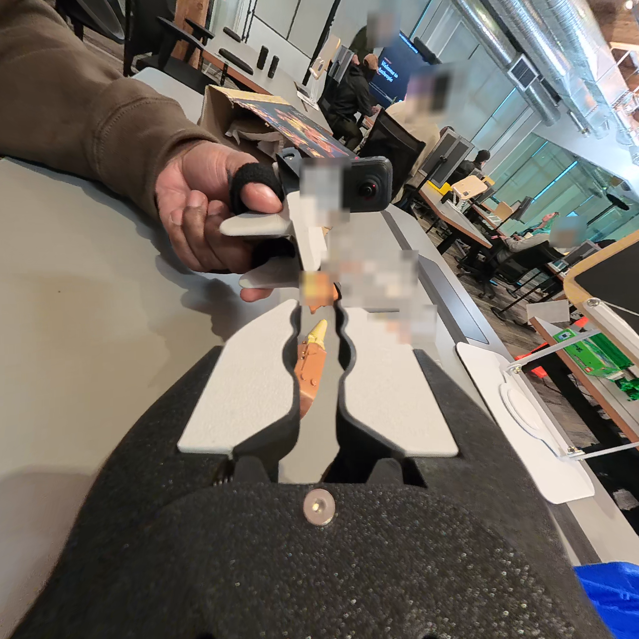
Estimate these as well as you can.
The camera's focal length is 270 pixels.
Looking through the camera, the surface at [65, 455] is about 13.6 cm away.
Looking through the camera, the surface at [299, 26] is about 460.2 cm away.
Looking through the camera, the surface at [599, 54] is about 366.6 cm away.
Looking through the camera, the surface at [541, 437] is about 38.0 cm away.
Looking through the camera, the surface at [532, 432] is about 37.5 cm away.
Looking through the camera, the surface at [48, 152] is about 23.6 cm away.
